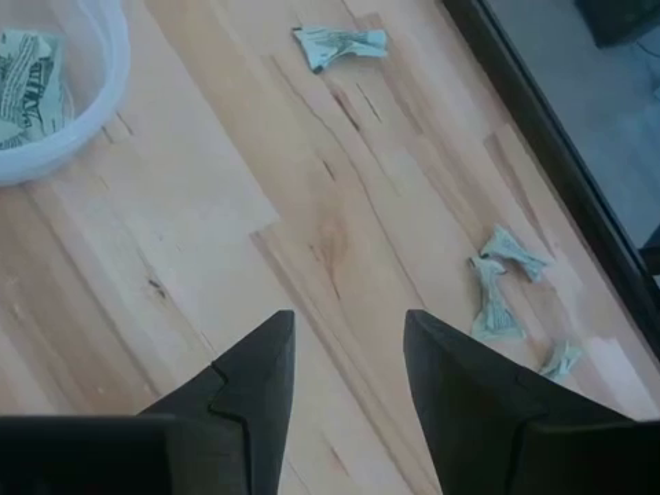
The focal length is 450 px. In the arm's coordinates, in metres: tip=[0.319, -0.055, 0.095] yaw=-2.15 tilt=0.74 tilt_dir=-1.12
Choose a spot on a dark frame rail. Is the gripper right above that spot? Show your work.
Dark frame rail: pixel (616, 253)
Going straight down, the gripper lands at: (227, 344)
Offset right in the image ≈ 0.307 m
Offset up in the image ≈ 0.077 m
Image right, in the arm's axes = (cos(yaw), sin(yaw)) = (cos(-2.15), sin(-2.15)) = (-0.547, -0.837)
Image up, in the arm's axes = (-sin(yaw), cos(yaw)) = (0.837, -0.547)
Move = offset right × image right + offset up × image up = 0.307 × (-0.547, -0.837) + 0.077 × (0.837, -0.547) = (-0.103, -0.299) m
Goal = tip + move = (0.319, -0.055) + (-0.103, -0.299) = (0.216, -0.354) m
Length of the move = √((-0.103)² + (-0.299)²) = 0.316 m
Lined up (within 0.02 m)? 0.316 ≥ 0.02, so no
